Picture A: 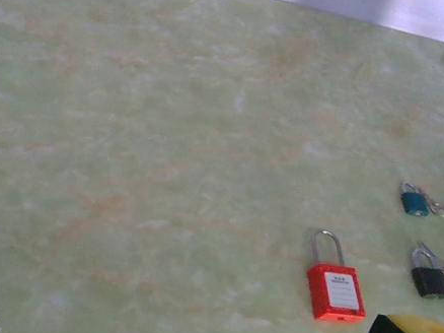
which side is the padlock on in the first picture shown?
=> right
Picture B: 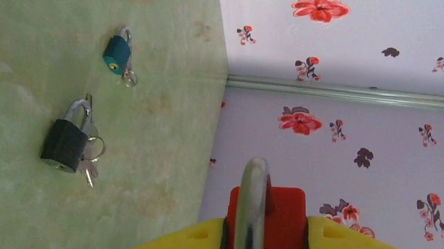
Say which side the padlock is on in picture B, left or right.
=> left
